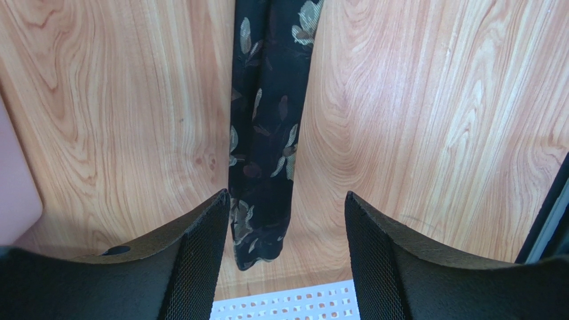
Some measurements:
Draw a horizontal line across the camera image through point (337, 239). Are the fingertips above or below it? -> above
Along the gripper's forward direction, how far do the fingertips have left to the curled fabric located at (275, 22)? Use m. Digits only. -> 0.091
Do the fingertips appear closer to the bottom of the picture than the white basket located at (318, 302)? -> no
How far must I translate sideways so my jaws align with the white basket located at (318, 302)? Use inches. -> 1.2 right
